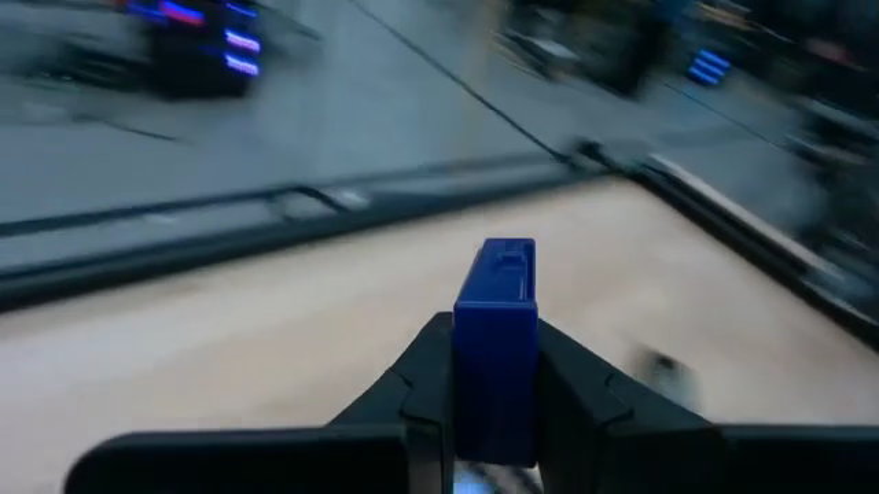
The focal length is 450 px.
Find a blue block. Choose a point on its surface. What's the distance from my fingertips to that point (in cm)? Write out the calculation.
Where the fingertips would meet: at (484, 329), depth ~ 11.0 cm
Blue block: at (496, 306), depth ~ 8.5 cm
Forward = object depth - fingertip depth = 8.5 - 11.0 = -2.5 cm
Right of the fingertips ~ 0.0 cm
Down from the fingertips ~ -0.9 cm
Straight-line distance = sqrt(forward**2 + right**2 + down**2) = sqrt((-2.5)**2 + 0.0**2 + (-0.9)**2) = 2.7 cm
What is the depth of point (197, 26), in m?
2.02
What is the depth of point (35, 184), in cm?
147.1
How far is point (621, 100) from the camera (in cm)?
422.8
